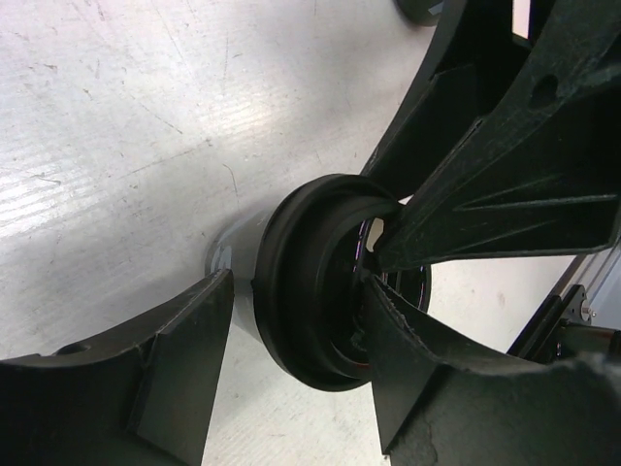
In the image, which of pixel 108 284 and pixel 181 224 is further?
pixel 181 224

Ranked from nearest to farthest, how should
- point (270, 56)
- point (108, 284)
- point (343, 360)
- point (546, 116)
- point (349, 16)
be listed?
point (546, 116) → point (343, 360) → point (108, 284) → point (270, 56) → point (349, 16)

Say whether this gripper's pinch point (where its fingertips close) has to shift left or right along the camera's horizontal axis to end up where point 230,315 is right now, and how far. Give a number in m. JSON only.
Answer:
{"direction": "left", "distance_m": 0.025}

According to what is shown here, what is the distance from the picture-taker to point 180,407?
92 millimetres

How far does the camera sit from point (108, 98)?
7.51 inches

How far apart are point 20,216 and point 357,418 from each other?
0.816ft

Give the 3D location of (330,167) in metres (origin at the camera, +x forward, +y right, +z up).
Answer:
(0.273, 0.016, 0.050)

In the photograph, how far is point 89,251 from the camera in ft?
0.607

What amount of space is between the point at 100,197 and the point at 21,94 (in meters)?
0.055

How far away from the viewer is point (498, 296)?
1.328ft

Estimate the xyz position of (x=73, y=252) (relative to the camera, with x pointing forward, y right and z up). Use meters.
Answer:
(0.181, -0.112, -0.007)

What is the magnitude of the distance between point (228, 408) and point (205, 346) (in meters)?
0.134

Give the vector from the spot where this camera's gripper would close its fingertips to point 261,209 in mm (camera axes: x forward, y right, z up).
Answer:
(91, -25, 35)

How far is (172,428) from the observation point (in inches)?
3.42

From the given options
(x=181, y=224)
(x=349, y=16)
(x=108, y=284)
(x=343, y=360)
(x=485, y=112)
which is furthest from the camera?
(x=349, y=16)

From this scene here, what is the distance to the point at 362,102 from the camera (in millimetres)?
292

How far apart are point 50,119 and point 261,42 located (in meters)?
0.132

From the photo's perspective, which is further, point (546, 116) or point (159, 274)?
point (159, 274)

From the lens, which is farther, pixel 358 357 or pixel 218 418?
pixel 218 418

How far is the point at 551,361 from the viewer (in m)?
0.446

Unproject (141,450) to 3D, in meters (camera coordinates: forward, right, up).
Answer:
(0.075, -0.033, -0.042)

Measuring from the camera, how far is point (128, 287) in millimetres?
195

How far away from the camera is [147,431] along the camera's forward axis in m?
0.074

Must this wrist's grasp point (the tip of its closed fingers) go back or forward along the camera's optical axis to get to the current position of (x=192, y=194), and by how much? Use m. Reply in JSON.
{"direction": "forward", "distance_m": 0.066}

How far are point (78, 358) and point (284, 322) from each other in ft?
0.244

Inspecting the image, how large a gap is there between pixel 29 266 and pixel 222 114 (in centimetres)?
12.7

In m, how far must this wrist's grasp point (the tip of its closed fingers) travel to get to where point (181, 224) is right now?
0.093
